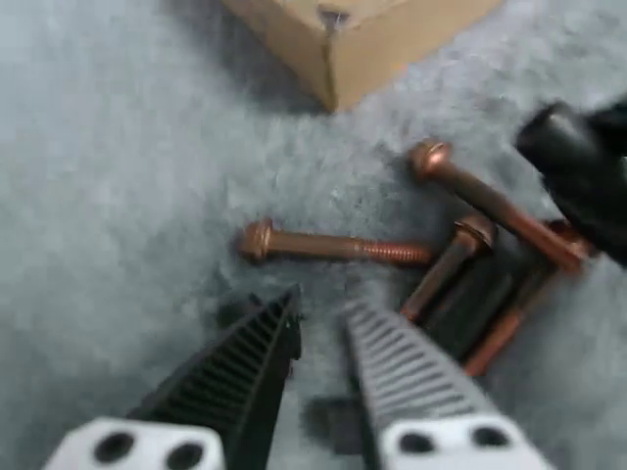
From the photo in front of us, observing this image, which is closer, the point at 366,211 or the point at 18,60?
the point at 366,211

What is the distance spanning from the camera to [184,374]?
8.9 centimetres

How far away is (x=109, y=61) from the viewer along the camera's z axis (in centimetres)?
24.1

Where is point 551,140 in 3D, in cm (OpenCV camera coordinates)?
(6.9, -2.8, 12.8)

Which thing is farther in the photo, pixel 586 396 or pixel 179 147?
pixel 179 147

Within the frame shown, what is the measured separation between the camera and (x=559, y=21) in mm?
208

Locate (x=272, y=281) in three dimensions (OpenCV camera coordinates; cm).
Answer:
(-1.6, 1.8, 18.0)

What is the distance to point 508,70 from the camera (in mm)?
202

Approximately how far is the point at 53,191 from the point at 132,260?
0.195ft

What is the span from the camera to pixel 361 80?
20.0 centimetres

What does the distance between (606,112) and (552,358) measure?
0.085 m

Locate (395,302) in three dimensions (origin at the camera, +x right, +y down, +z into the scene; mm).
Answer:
(32, 25, 171)

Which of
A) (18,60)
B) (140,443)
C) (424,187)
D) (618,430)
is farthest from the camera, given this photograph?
(18,60)

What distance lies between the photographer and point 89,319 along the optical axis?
0.183 m

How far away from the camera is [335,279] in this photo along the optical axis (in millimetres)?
177

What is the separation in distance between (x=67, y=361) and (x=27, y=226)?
70 mm

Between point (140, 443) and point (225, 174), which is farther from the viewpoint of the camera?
point (225, 174)

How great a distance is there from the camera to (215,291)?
0.181 m

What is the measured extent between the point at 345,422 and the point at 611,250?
0.323 ft

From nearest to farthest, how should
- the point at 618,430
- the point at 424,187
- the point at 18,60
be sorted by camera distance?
1. the point at 618,430
2. the point at 424,187
3. the point at 18,60

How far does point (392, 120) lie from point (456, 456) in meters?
0.158

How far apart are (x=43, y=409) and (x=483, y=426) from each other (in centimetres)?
16.7

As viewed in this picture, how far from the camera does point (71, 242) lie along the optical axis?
19.9cm
